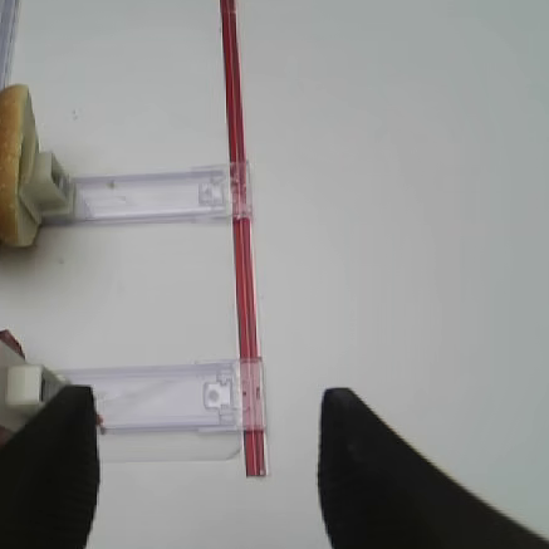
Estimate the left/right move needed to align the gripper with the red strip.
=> Around 0.022m to the right.
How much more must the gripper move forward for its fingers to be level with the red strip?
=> 0.241m ahead.
